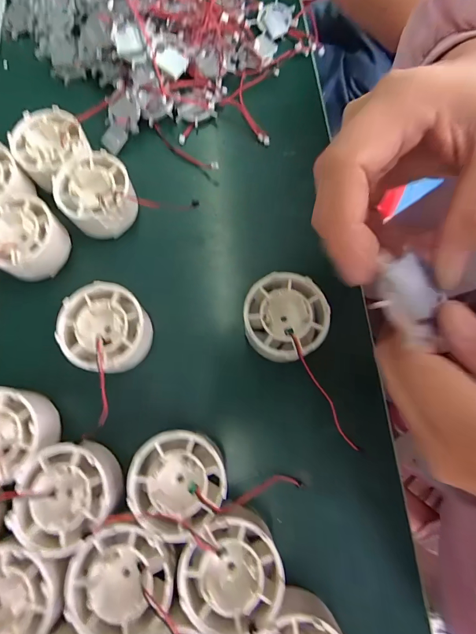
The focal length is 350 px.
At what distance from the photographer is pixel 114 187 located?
0.24 metres

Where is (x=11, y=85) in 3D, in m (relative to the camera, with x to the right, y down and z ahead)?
(-0.210, -0.215, 0.308)

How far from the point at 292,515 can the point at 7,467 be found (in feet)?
0.55

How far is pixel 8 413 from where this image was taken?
207 millimetres

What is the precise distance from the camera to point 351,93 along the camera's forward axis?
19.12 inches

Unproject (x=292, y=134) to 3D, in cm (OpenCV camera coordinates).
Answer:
(4.6, -15.7, 29.3)

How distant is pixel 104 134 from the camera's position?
0.936ft

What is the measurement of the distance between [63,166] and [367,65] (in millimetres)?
452

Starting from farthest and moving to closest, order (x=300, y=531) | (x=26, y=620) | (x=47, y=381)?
(x=47, y=381)
(x=300, y=531)
(x=26, y=620)

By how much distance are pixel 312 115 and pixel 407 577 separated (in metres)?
0.34

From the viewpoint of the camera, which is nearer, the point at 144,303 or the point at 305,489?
the point at 305,489

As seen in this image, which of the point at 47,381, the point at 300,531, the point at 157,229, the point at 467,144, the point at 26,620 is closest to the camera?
the point at 467,144

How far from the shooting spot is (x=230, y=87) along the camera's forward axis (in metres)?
0.30

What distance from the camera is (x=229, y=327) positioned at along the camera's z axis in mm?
307

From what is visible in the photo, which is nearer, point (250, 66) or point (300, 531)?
point (300, 531)

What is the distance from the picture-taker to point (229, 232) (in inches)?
11.73

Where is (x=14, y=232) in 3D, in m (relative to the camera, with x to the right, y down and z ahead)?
(-0.158, -0.060, 0.241)

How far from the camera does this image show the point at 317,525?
0.23m

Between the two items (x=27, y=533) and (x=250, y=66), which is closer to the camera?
(x=27, y=533)

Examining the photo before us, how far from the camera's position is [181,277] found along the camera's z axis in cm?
30.6

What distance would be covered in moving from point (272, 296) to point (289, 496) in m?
0.12

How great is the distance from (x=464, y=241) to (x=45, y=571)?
245mm

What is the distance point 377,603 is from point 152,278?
26.4 centimetres
